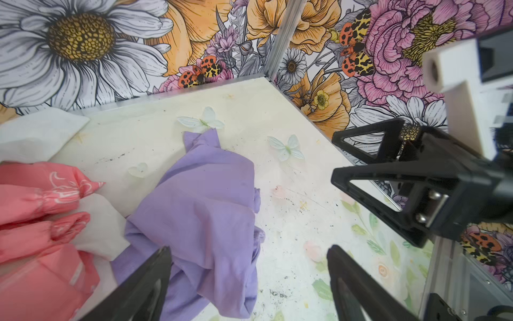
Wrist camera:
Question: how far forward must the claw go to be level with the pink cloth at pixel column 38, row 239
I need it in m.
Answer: 0.045

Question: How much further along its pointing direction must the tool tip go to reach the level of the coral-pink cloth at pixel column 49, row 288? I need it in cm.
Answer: 2.0

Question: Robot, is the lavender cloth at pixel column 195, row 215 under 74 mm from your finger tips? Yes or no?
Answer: no

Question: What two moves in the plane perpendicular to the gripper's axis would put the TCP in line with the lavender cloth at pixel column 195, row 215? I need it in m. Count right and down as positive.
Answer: (-0.068, 0.080)

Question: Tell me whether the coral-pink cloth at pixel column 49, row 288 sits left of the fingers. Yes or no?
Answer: yes

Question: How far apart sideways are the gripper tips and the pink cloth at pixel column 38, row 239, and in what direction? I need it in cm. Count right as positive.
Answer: -17.5

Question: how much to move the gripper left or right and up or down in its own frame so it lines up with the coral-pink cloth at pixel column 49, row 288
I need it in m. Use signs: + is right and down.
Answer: (-0.152, 0.059)

